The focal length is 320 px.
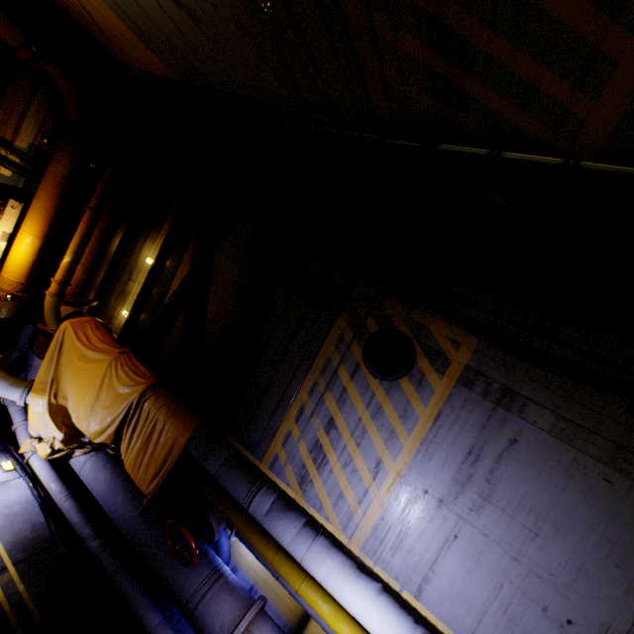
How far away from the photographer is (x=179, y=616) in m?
4.63

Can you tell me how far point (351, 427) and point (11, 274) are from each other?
22.5 ft

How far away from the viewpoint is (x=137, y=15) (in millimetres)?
4035

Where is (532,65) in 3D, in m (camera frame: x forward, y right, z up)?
(2.15, 1.46, 1.71)

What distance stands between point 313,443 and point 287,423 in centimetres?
57

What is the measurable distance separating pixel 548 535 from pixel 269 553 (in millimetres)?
3567

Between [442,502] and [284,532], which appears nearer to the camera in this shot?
[284,532]

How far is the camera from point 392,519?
15.4 feet

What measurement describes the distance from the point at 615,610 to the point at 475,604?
4.96 feet

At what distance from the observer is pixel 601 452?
388cm

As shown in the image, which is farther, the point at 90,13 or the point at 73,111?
the point at 73,111

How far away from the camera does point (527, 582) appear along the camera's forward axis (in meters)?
4.00

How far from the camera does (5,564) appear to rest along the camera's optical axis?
421cm

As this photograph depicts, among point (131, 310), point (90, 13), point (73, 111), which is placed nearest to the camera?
point (90, 13)

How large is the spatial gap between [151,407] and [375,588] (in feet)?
13.3

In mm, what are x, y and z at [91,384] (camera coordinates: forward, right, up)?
(5711, -4060, -1222)

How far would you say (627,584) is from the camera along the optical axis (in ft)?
12.0

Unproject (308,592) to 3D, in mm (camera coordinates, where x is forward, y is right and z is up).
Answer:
(3975, -106, -3459)

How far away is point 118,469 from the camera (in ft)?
18.2

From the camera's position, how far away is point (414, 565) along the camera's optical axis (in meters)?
4.51

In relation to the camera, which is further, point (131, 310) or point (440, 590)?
point (131, 310)

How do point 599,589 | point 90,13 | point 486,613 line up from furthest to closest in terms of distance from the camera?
point 90,13 > point 486,613 > point 599,589

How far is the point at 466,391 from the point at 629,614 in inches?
113
